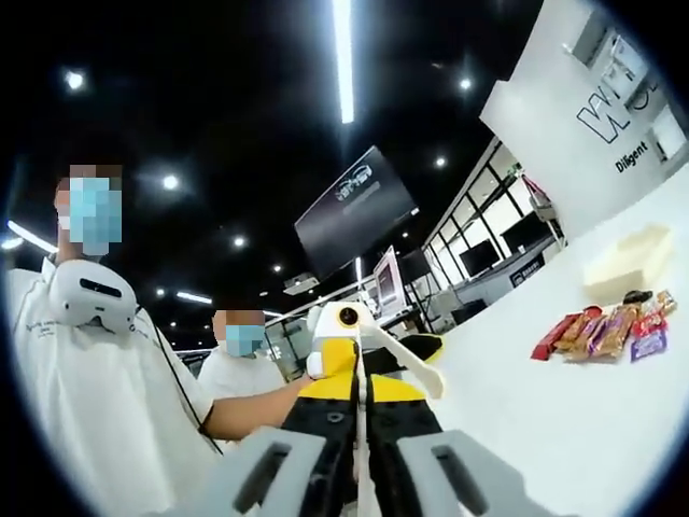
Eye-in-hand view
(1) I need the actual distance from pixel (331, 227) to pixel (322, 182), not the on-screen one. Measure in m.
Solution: 2.14 meters
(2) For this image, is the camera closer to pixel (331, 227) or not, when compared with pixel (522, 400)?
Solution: No
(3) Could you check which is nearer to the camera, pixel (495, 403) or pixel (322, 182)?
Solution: Pixel (495, 403)
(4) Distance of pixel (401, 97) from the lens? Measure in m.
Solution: 1.94 meters
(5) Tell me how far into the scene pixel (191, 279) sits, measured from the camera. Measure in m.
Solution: 3.40 meters
